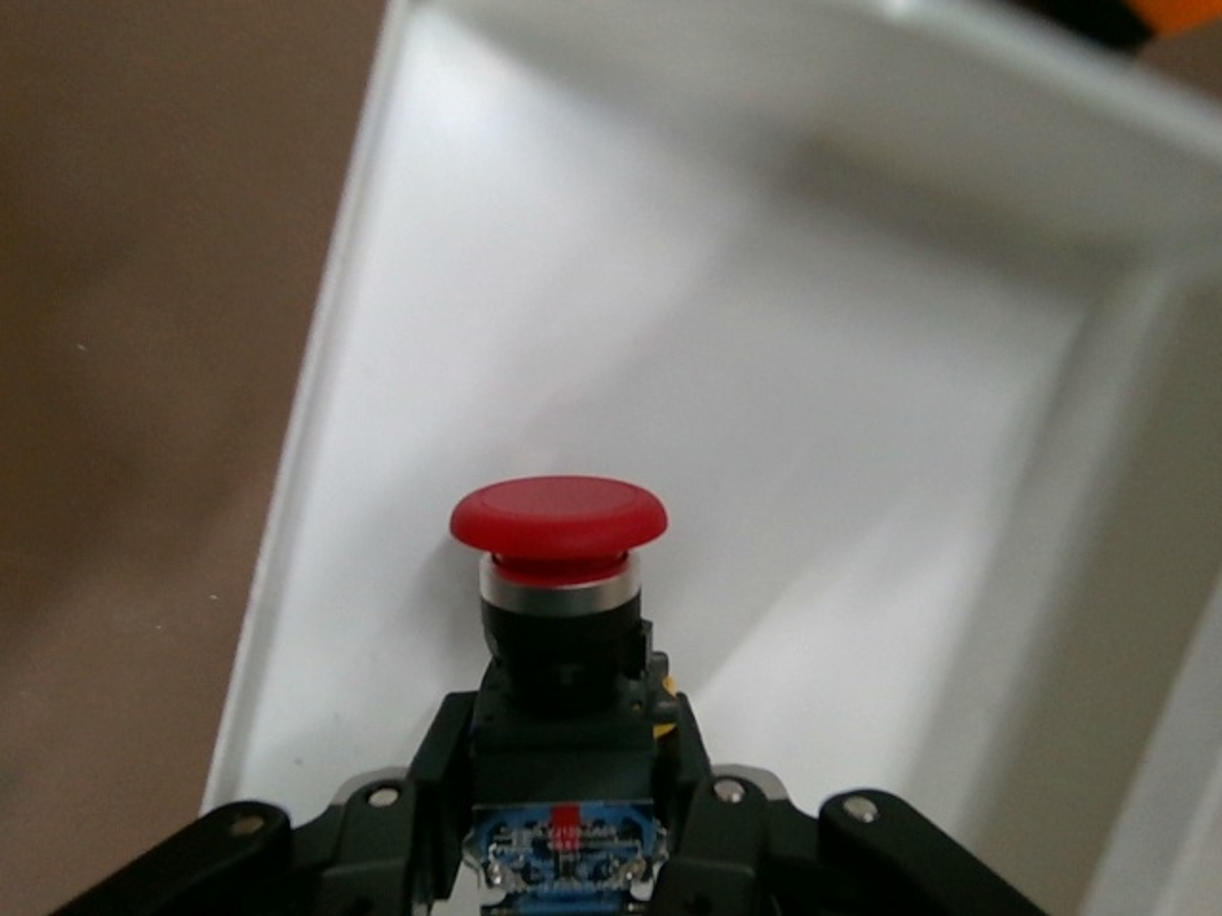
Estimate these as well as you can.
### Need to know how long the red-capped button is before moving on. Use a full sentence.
Taking its longest dimension, the red-capped button measures about 37 mm.

